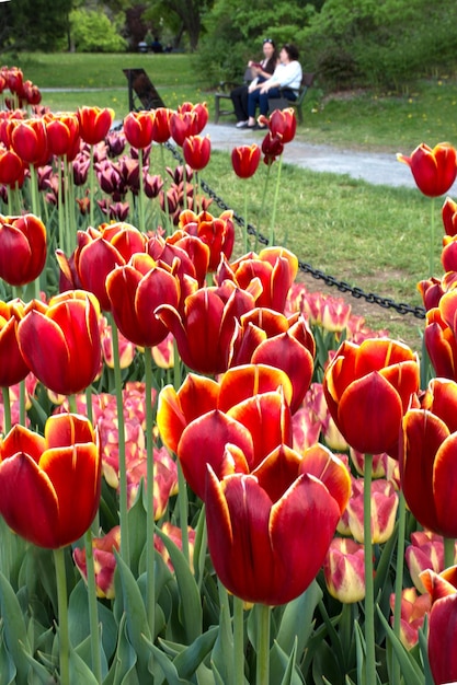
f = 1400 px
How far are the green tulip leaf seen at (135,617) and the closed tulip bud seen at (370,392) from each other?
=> Straight line: 0.262m.
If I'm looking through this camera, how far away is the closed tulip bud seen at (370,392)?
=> Close to 0.764m.
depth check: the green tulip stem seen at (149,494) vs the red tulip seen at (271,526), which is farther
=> the green tulip stem
